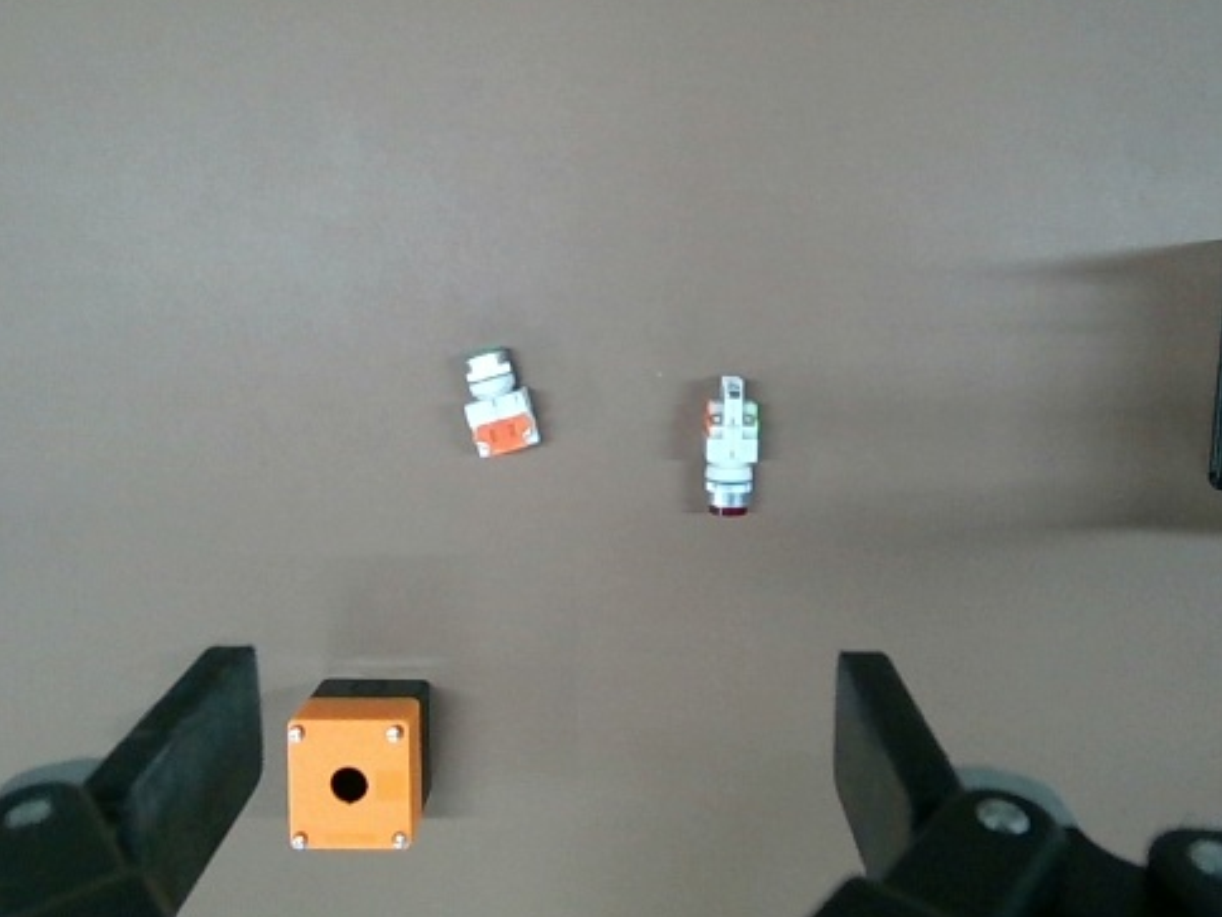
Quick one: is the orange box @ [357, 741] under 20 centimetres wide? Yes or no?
yes
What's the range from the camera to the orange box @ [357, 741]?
56.5 centimetres
